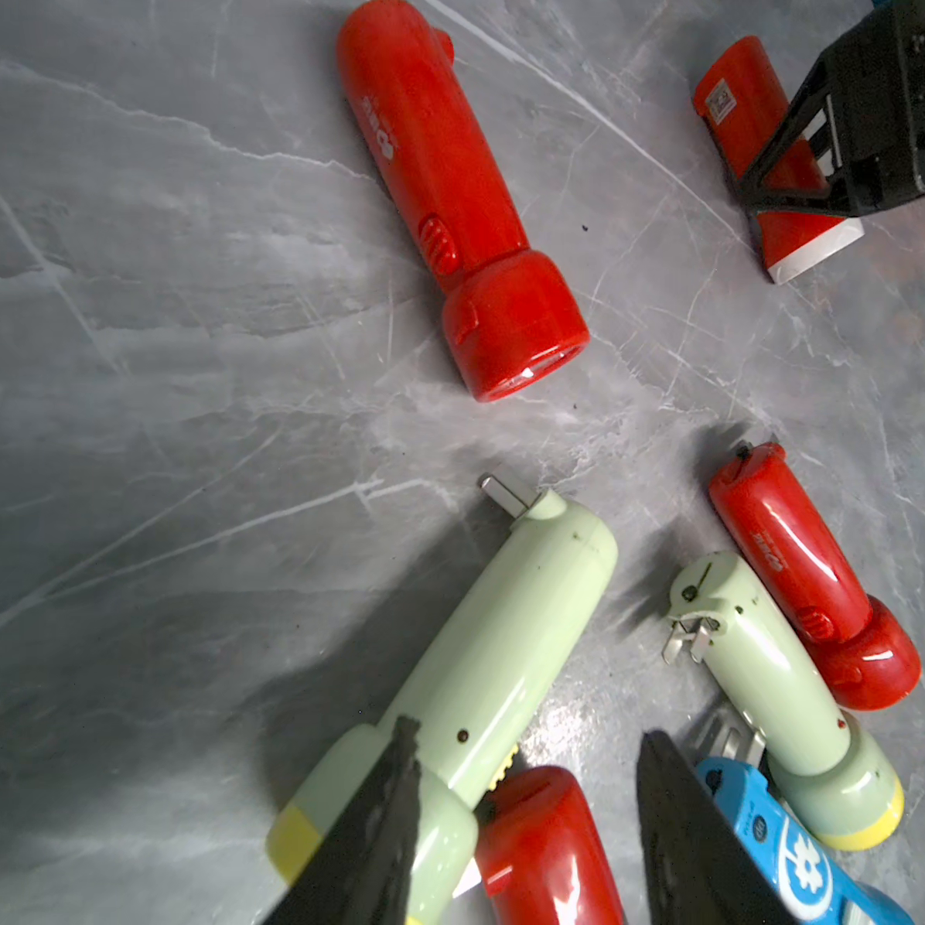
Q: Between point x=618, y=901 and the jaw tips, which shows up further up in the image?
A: the jaw tips
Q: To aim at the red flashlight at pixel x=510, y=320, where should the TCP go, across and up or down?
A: left 9 millimetres / up 52 millimetres
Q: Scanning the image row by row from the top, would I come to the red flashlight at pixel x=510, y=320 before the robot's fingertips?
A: yes
